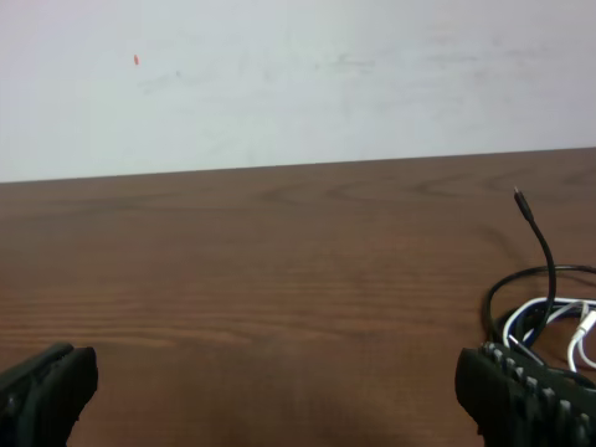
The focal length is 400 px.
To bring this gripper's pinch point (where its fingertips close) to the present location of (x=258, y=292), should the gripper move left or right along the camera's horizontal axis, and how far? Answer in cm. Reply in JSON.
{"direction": "left", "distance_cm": 3.1}

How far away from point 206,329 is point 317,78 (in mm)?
379

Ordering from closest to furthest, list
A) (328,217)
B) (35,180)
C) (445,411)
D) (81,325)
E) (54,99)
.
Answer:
1. (445,411)
2. (81,325)
3. (328,217)
4. (54,99)
5. (35,180)

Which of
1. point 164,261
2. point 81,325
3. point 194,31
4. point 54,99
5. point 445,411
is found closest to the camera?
point 445,411

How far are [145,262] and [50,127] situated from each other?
317 millimetres

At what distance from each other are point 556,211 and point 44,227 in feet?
2.01

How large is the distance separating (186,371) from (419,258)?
0.24 m

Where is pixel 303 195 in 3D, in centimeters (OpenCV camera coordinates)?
(0.6, -3.6, 53.0)

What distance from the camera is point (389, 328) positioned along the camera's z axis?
1.072 ft

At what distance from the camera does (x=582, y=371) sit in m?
0.29

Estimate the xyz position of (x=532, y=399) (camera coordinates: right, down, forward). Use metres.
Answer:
(0.044, 0.033, 0.078)

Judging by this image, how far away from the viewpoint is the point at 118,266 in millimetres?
411

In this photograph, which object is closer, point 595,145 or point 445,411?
point 445,411

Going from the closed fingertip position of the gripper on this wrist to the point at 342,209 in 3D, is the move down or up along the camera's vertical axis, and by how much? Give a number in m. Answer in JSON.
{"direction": "up", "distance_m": 0.051}

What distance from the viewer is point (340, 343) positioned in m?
0.32

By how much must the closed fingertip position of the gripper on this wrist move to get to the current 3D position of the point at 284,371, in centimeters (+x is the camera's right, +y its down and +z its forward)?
(-0.4, 7.4, 19.8)

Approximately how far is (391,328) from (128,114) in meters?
0.47

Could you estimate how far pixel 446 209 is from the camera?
48.7 centimetres

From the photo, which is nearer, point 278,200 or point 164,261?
point 164,261

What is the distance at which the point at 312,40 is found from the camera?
530 mm

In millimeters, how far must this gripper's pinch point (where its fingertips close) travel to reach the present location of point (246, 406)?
198

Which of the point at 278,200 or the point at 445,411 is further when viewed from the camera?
the point at 278,200

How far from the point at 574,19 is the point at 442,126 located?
0.660 ft

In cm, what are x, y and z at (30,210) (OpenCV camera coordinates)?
(-36.4, -1.8, 52.8)

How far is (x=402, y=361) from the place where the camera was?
298 mm

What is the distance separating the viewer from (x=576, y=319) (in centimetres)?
32.7

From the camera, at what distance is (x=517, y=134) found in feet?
2.01
